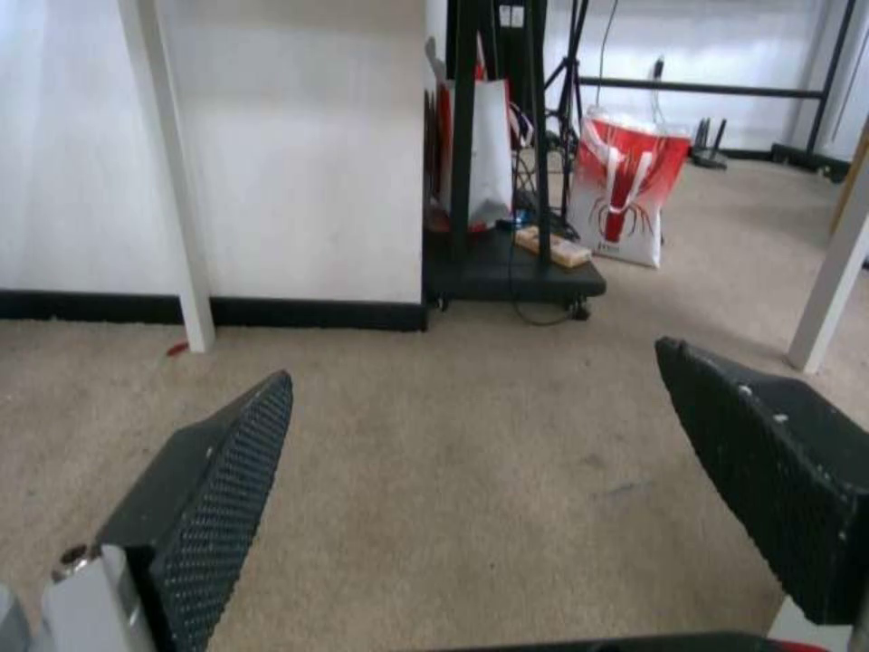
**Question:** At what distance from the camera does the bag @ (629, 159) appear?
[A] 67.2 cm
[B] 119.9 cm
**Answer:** [B] 119.9 cm

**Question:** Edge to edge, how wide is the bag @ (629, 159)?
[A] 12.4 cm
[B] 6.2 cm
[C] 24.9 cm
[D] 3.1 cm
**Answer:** [C] 24.9 cm

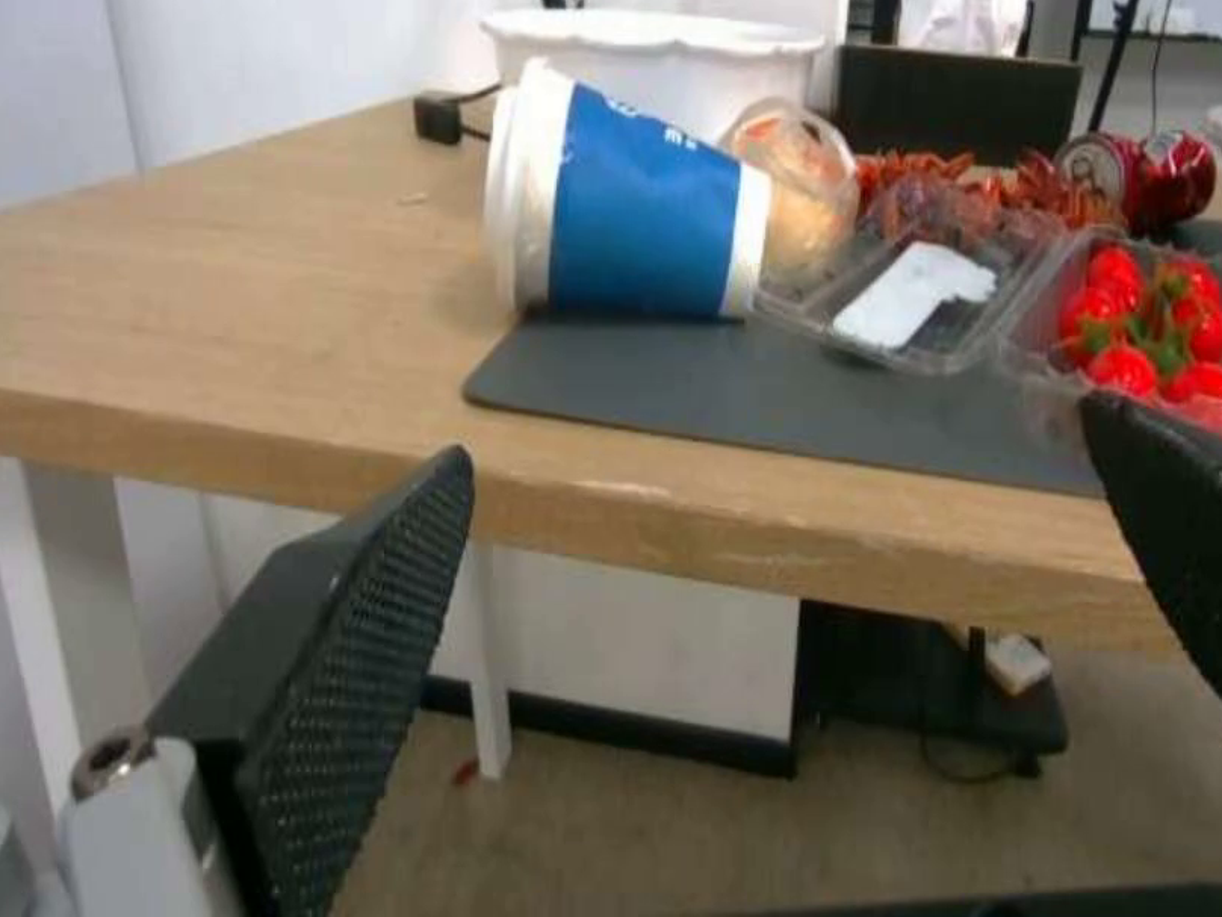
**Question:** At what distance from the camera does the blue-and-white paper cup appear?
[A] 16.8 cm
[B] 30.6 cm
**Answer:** [B] 30.6 cm

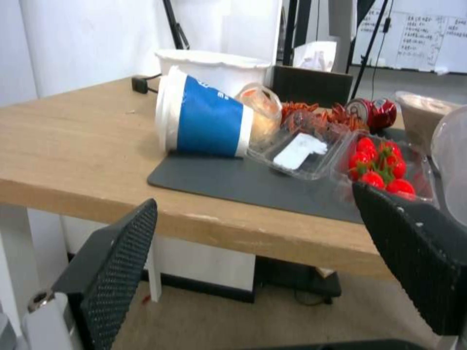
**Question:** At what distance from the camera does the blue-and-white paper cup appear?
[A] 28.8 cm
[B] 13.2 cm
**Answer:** [A] 28.8 cm

